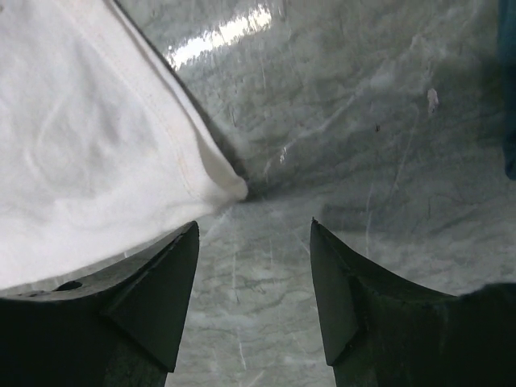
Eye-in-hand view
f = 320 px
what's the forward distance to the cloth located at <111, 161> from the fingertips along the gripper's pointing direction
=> 3.7 cm
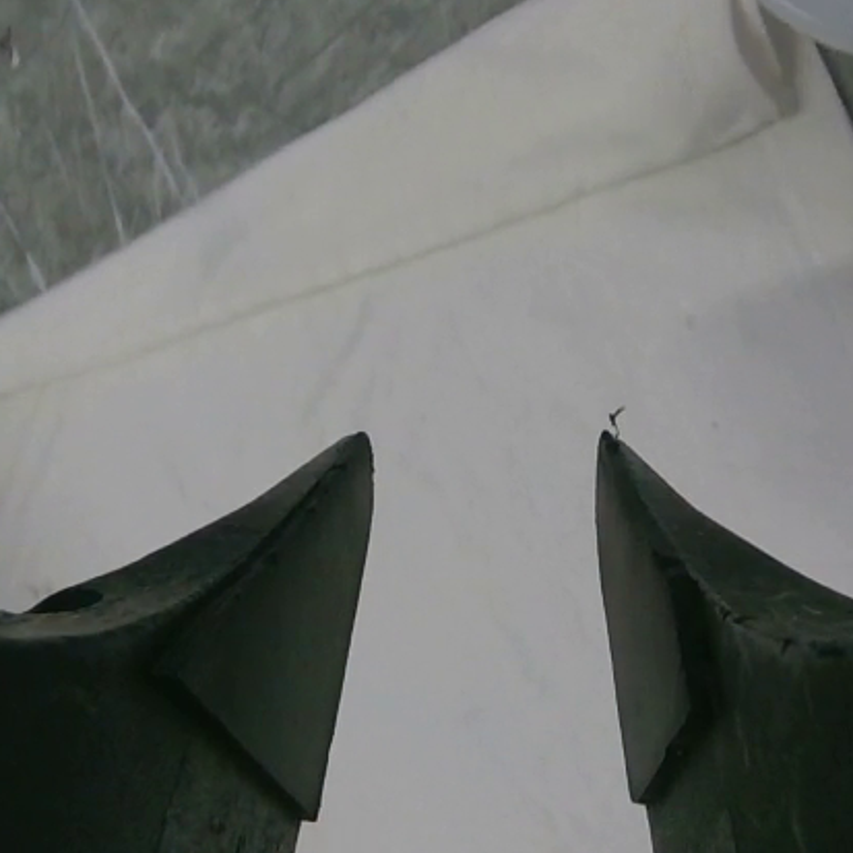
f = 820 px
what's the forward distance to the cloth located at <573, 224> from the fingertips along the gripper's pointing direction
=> 10.8 cm
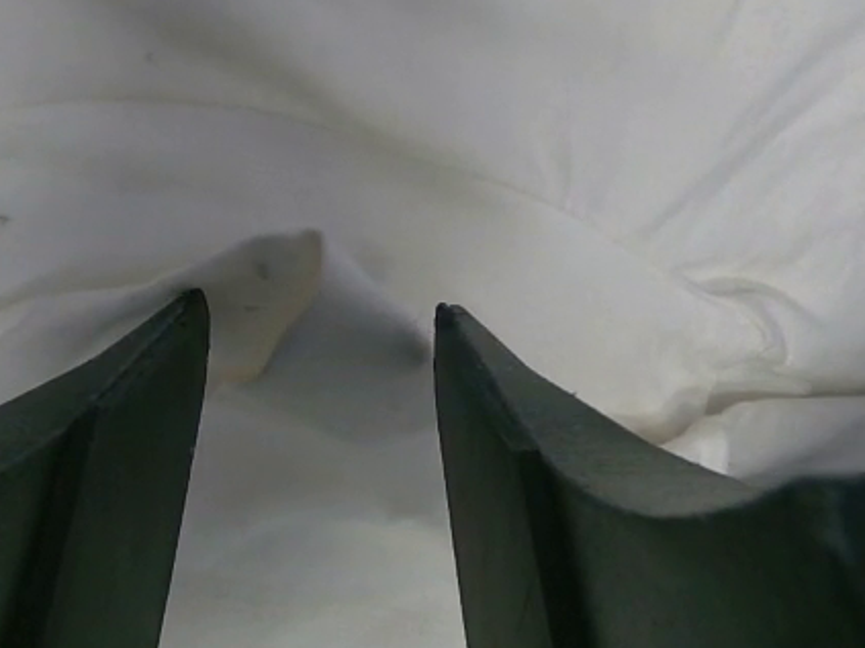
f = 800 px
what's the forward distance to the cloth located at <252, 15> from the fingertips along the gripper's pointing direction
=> 5.6 cm
